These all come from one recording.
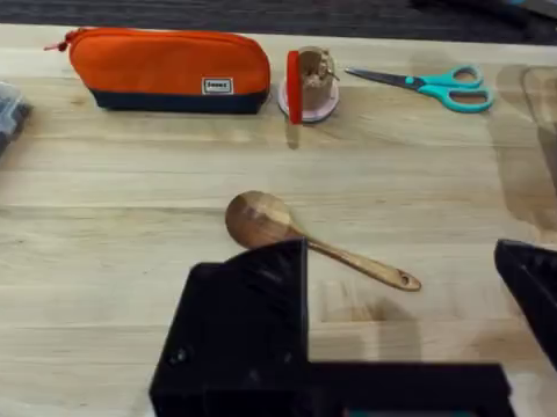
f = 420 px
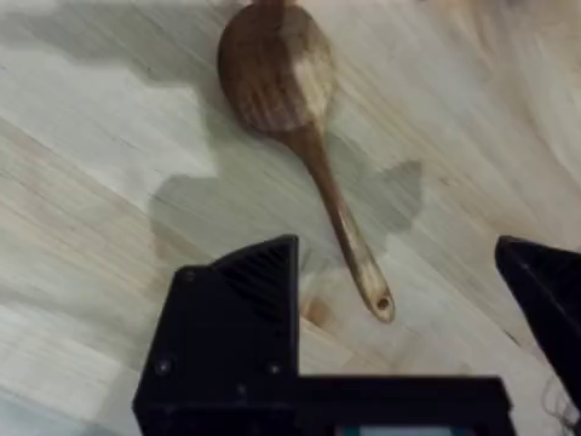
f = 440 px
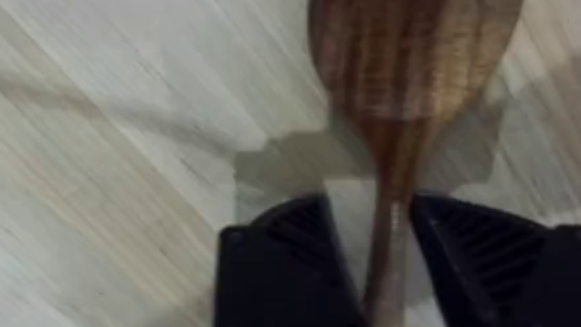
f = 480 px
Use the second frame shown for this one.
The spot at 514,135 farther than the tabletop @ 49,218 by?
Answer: ~9.1 centimetres
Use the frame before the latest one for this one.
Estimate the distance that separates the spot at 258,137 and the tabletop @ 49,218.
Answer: ~13.1 centimetres
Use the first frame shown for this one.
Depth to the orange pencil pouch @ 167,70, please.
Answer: ~51.2 centimetres
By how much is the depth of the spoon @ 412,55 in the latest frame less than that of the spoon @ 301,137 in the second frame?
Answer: 10.1 centimetres
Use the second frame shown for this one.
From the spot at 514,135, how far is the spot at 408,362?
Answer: ~20.3 centimetres
